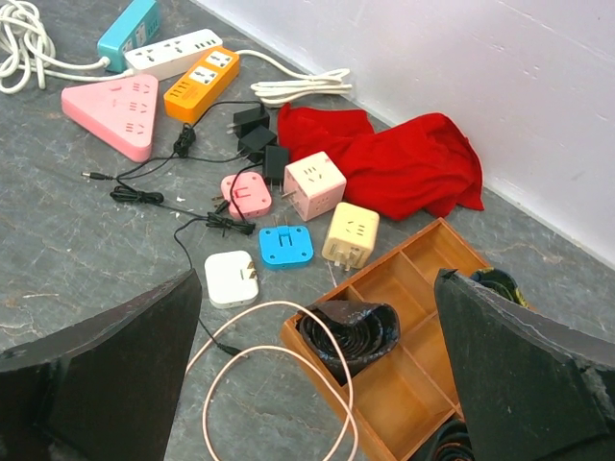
Can you work out the 3D position of the black adapter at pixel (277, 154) relative to the camera? Please use x right, y forward, z up and give the numbers in centimetres. -> [-6.1, 57.3, 10.7]
Locate the teal power strip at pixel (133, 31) in 3D relative to the camera. Output x, y, z in centimetres, where the axes are x right, y forward, z up. -> [-29.5, 64.5, 31.4]
